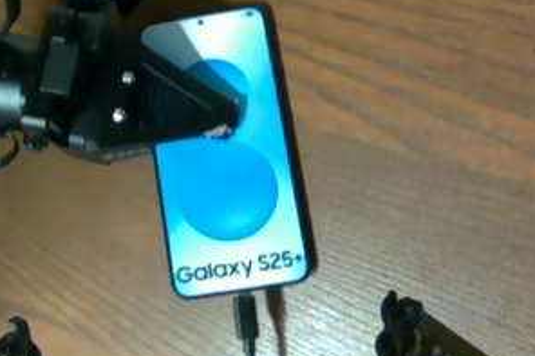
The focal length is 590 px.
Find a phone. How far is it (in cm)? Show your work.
Pixel: (230, 190)
Opposite edges: (201, 17), (247, 289)
Apparent size = √((247 − 201)² + (289 − 17)²) = 276 px
Physical size ≈ 15.7 cm
Depth = focal length × physical size / apparent size = 590 × 15.7 / 276 = 33.6 cm
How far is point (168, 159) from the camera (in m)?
0.342
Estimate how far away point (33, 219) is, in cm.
43.1
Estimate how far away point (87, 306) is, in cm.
39.9
